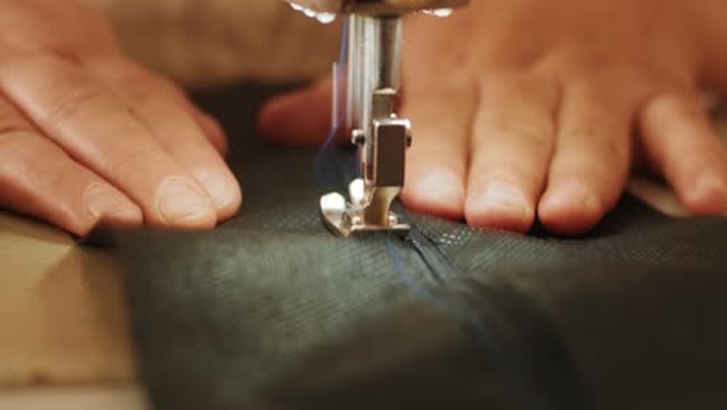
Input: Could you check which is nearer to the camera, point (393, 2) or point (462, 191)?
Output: The closer one is point (393, 2).
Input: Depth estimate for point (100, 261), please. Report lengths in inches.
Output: It's 13.0 in away.
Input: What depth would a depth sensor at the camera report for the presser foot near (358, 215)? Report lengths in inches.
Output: Around 13.2 in.
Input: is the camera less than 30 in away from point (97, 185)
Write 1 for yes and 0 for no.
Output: 1
